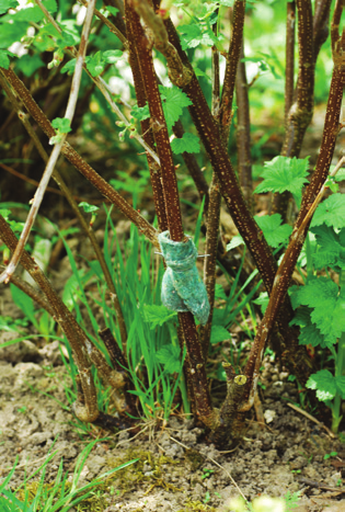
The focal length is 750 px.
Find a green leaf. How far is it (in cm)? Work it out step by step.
Position in the image: (284, 175)
Edges: (254, 191), (308, 165)
Size in the image = sqrt((308 - 254)^2 + (191 - 165)^2) = 60 px
True size ≈ 6.0 cm
Depth = focal length * true size / size in the image = 750 * 6.0 / 60 = 75.0 cm
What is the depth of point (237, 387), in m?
0.736
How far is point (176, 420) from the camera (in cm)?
82.7
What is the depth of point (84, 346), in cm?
80.0
